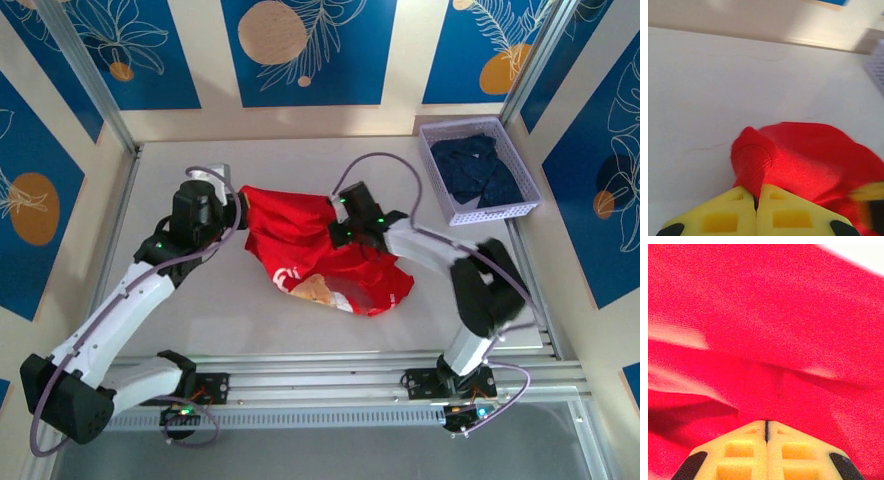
Prompt: Which has the larger distance to the camera, the spot at pixel [669, 72] or the spot at pixel [770, 214]?
Response: the spot at pixel [669, 72]

Prompt: From the camera, how far is the pale table at [652, 98], in millimetres? Don't use digits.
Response: three hundred ninety-three millimetres

Prompt: Depth-wise, which is further back, the spot at pixel [718, 17] or the spot at pixel [667, 84]?
Response: the spot at pixel [718, 17]

Prompt: Which object, the spot at pixel [879, 193] or the spot at pixel [712, 0], has more distance to the camera?
Response: the spot at pixel [712, 0]

Prompt: I'm wondering how far the pale table at [652, 98] is from the spot at pixel [712, 0]. In millimetres, please. Don't use digits.
Response: two hundred thirty-eight millimetres

Prompt: What's the range from the camera to the spot at pixel [801, 46], in millimetres? Don't use digits.
Response: six hundred twenty-seven millimetres

